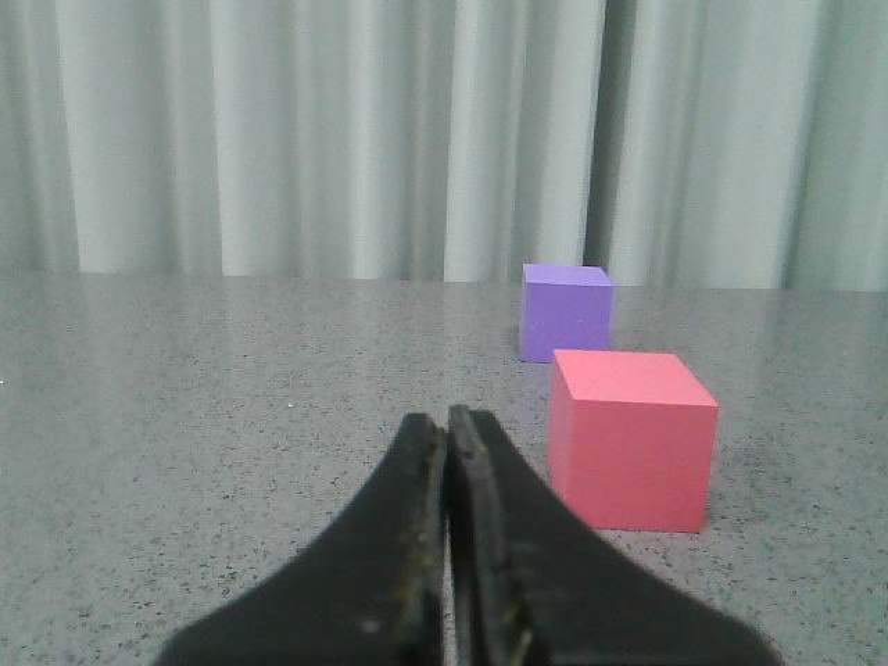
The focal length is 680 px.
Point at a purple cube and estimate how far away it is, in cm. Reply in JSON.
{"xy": [569, 299], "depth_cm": 47.6}
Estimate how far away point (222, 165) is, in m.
0.676
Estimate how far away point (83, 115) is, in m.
0.662
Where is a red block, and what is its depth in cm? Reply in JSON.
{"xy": [633, 419], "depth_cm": 28.3}
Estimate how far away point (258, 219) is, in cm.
70.4
